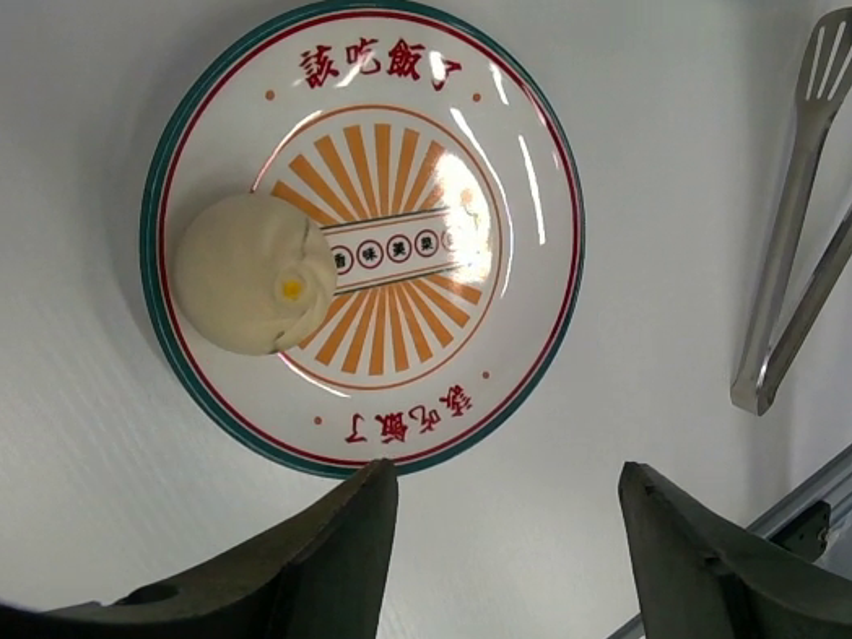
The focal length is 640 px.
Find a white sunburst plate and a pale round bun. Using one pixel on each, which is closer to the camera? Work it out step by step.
White sunburst plate: pixel (503, 155), depth ≈ 29.7 cm
Pale round bun: pixel (254, 273), depth ≈ 21.8 cm
Compare the depths: 21.8 < 29.7
Closer: pale round bun
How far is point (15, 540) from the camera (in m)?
0.239
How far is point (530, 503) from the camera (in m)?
0.398
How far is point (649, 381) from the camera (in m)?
0.427
